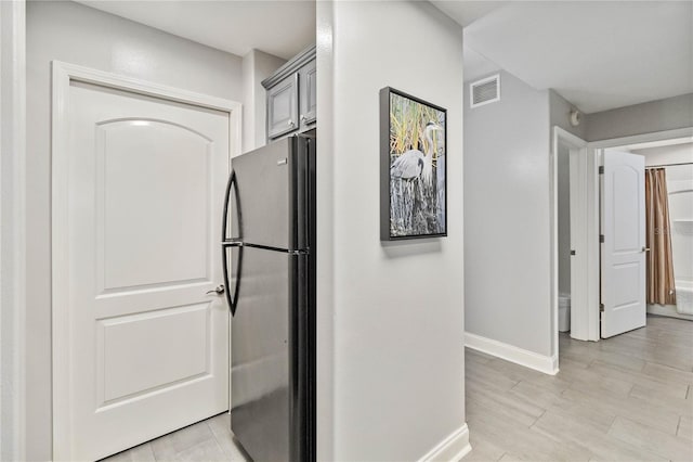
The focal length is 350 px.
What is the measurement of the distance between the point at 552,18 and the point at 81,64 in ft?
8.75

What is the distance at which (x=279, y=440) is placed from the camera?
1.59m

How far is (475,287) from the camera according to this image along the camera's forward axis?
3.55m

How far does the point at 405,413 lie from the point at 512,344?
2.06 meters

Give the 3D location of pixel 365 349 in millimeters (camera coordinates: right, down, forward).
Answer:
(80, 504, 1479)

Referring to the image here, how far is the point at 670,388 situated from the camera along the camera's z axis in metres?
2.70

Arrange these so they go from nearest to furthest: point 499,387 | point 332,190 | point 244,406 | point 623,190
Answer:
1. point 332,190
2. point 244,406
3. point 499,387
4. point 623,190

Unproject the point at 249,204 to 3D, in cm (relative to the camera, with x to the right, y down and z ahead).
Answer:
(-52, -14, 185)

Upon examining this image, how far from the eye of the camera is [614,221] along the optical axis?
3824mm

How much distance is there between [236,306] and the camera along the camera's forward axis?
201cm

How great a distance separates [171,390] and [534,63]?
11.1 feet

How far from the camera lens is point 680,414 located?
2342 millimetres

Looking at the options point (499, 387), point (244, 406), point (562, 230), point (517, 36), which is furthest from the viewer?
point (562, 230)

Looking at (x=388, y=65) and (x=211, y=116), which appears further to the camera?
(x=211, y=116)

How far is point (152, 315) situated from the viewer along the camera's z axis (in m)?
2.10

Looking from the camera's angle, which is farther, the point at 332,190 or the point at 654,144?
the point at 654,144

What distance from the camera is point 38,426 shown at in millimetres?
1736

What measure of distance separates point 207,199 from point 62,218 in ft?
2.50

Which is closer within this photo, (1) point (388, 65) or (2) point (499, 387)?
(1) point (388, 65)

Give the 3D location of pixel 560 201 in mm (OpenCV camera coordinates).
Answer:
(2899, -404, 4719)

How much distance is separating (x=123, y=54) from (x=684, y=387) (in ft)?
14.9

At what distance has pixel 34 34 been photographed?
67.4 inches

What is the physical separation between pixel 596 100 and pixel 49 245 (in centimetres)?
453
